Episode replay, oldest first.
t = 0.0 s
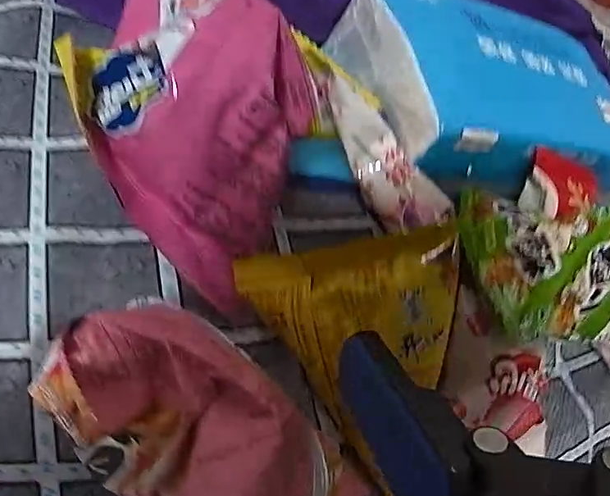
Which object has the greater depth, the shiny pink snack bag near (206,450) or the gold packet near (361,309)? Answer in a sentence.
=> As for the shiny pink snack bag near (206,450) and the gold packet near (361,309), the farther away is the gold packet.
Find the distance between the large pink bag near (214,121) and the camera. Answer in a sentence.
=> In camera coordinates, the large pink bag near (214,121) has a depth of 134 mm.
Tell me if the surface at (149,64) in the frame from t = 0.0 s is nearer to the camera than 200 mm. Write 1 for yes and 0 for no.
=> 1
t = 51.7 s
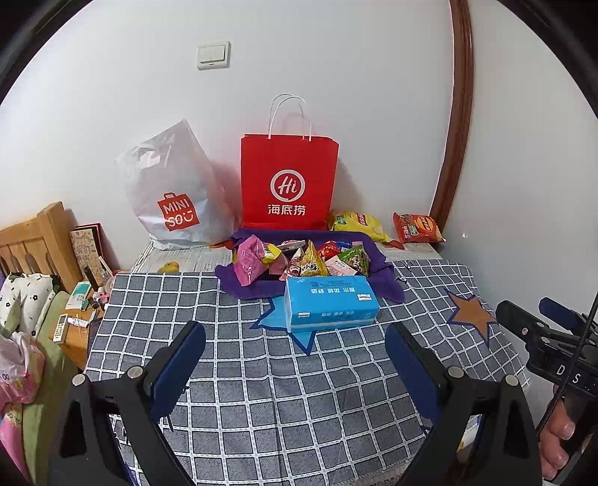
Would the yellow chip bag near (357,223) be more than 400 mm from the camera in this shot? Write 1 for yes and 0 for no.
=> 1
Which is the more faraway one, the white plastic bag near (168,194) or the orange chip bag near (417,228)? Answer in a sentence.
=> Measured from the camera, the farther of the white plastic bag near (168,194) and the orange chip bag near (417,228) is the orange chip bag.
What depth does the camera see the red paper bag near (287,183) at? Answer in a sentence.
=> Measured from the camera, the red paper bag near (287,183) is 538 mm away.
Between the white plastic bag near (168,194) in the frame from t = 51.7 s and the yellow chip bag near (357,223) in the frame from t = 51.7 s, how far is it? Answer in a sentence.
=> Taking depth into account, the yellow chip bag near (357,223) in the frame from t = 51.7 s and the white plastic bag near (168,194) in the frame from t = 51.7 s are 519 mm apart.
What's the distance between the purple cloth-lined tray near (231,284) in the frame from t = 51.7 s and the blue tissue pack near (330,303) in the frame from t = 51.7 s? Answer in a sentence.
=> The 3D distance between the purple cloth-lined tray near (231,284) in the frame from t = 51.7 s and the blue tissue pack near (330,303) in the frame from t = 51.7 s comes to 187 mm.
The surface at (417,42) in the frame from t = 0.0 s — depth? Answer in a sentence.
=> The surface at (417,42) in the frame from t = 0.0 s is at a depth of 174 mm.
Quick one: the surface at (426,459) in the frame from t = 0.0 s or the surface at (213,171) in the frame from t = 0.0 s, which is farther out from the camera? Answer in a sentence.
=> Between the surface at (213,171) in the frame from t = 0.0 s and the surface at (426,459) in the frame from t = 0.0 s, the one lying at greater depth is the surface at (213,171) in the frame from t = 0.0 s.
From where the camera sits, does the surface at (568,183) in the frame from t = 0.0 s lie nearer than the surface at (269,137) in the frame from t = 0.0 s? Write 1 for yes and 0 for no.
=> 0
